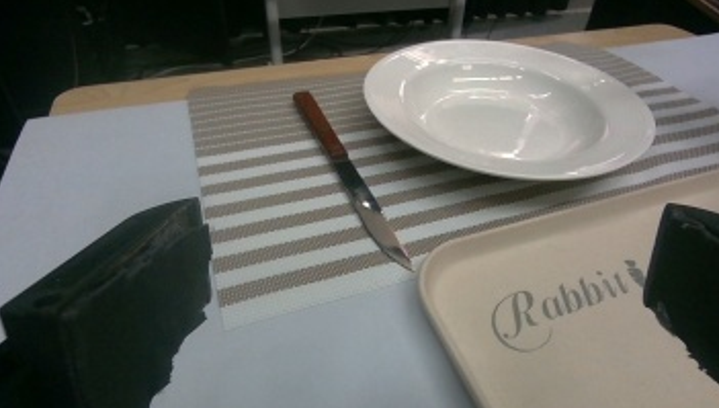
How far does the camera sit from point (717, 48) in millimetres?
513

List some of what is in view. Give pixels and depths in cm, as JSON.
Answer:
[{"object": "tray", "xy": [607, 363], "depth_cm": 19.9}, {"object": "wooden-handled knife", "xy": [351, 175], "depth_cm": 30.1}]

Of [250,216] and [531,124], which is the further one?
[531,124]

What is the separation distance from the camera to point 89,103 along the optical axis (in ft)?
1.386

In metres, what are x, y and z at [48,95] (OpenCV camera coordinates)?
(-0.832, -0.291, 1.231)

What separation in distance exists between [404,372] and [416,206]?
115 mm

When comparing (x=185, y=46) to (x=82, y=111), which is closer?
(x=82, y=111)

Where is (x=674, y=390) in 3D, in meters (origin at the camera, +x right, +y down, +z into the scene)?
(0.140, 0.083, 0.189)

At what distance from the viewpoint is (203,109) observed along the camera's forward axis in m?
0.377

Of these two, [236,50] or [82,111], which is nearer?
[82,111]

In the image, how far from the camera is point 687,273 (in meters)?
0.074

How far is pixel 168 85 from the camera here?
0.453 m

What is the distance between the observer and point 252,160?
1.057ft

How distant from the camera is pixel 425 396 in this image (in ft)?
0.628

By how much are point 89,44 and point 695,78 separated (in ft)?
4.778

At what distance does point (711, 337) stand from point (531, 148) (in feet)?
0.898

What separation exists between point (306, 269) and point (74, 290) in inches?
7.37

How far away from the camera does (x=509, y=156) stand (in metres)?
0.317
